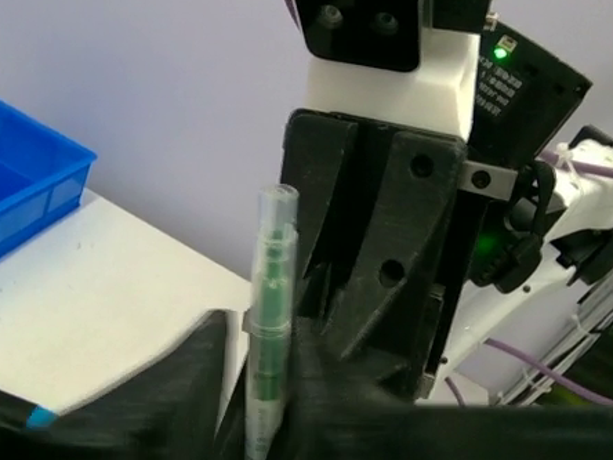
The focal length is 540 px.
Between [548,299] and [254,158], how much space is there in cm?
45.1

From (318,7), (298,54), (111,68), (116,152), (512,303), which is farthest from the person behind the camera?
(116,152)

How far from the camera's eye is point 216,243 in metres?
0.83

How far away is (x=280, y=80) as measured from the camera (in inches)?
28.29

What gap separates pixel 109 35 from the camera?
2.433 ft

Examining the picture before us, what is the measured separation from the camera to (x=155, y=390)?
0.285 feet

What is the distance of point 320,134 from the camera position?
0.18 m

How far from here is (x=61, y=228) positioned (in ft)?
2.27

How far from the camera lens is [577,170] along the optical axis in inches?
15.42

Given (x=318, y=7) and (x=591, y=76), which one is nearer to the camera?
(x=318, y=7)

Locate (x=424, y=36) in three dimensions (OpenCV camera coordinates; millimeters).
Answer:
(37, -60, 175)

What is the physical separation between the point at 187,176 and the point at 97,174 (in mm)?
151

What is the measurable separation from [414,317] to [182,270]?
60.5cm

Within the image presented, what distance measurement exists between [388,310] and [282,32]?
59.5cm

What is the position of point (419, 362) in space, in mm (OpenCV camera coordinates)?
(38, 45, 185)

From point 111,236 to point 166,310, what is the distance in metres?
0.14

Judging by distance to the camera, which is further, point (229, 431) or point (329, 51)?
point (329, 51)

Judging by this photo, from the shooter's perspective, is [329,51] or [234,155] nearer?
[329,51]

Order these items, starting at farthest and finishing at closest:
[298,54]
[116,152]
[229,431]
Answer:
[116,152] → [298,54] → [229,431]

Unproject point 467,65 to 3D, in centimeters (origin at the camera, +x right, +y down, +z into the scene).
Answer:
(5.3, -5.4, 18.4)

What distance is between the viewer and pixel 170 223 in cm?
83.7

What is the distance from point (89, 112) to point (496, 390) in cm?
74.1

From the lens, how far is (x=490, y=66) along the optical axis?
233 mm
